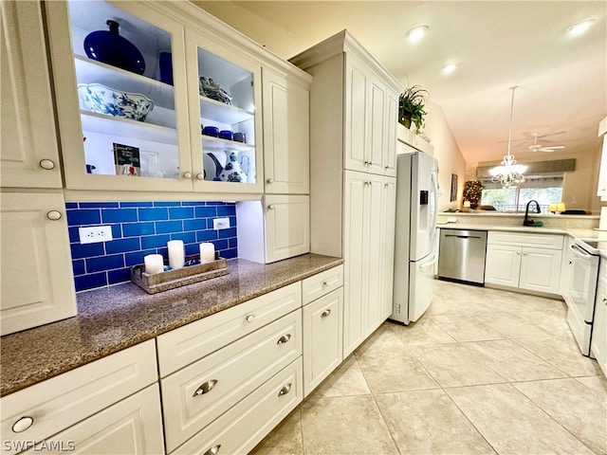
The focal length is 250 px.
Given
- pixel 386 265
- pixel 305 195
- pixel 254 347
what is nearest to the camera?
pixel 254 347

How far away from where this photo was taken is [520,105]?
181 inches

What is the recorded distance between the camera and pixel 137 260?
4.50 ft

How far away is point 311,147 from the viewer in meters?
1.85

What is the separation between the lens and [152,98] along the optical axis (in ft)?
3.83

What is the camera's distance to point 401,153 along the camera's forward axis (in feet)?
8.58

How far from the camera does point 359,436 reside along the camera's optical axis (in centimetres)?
140

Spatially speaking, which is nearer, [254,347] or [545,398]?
[254,347]

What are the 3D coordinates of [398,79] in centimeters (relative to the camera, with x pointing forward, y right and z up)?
(331, 129, 200)

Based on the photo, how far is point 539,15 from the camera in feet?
7.41

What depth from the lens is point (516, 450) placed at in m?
1.31

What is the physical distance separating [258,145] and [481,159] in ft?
26.4

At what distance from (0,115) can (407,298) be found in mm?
2852

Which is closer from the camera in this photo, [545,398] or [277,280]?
[277,280]

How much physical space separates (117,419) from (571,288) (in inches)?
150

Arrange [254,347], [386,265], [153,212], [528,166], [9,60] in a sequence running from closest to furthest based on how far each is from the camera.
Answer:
1. [9,60]
2. [254,347]
3. [153,212]
4. [386,265]
5. [528,166]

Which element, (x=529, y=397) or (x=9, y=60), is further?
(x=529, y=397)

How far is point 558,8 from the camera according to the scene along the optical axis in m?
2.18

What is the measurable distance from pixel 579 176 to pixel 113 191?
975 cm

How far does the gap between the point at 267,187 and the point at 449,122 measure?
5484mm

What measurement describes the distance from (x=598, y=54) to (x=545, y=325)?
3426 mm

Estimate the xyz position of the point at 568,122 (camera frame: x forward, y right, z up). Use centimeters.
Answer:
(512, 554, 219)

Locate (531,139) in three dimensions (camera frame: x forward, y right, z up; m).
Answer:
(6.04, 5.61, 2.16)
